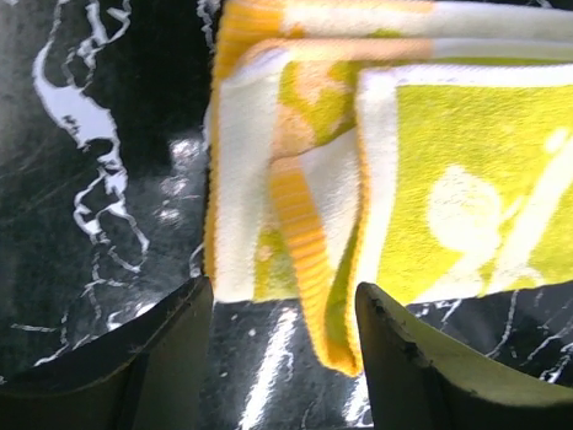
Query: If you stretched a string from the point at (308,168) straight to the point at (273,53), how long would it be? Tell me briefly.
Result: A string stretched from the point at (308,168) to the point at (273,53) would measure 4.3cm.
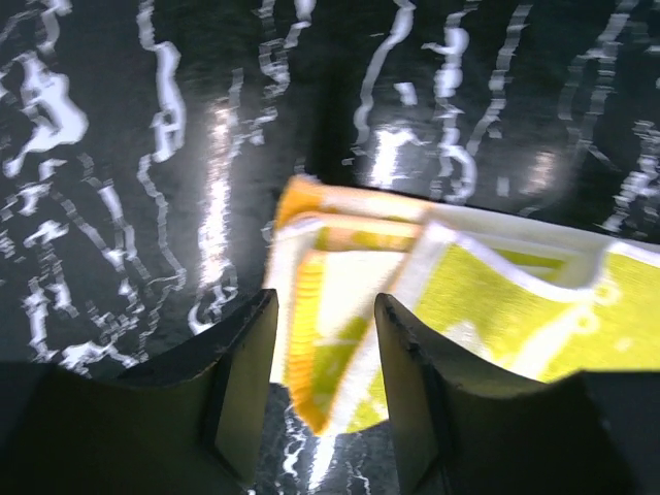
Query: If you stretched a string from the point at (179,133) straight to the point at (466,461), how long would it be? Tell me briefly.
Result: A string stretched from the point at (179,133) to the point at (466,461) would measure 18.2cm.
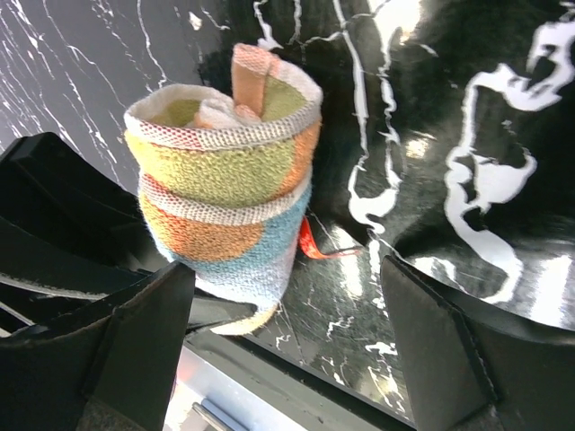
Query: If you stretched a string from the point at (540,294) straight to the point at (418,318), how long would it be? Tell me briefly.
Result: A string stretched from the point at (540,294) to the point at (418,318) would measure 4.7cm.
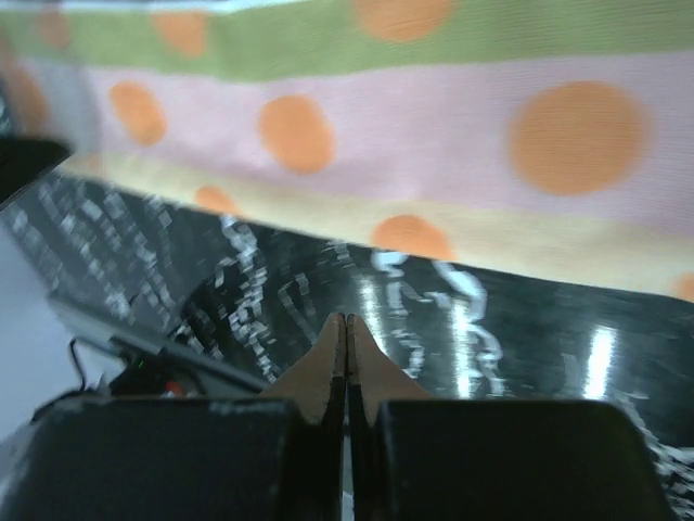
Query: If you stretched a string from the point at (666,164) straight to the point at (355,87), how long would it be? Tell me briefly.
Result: A string stretched from the point at (666,164) to the point at (355,87) would measure 13.0cm.
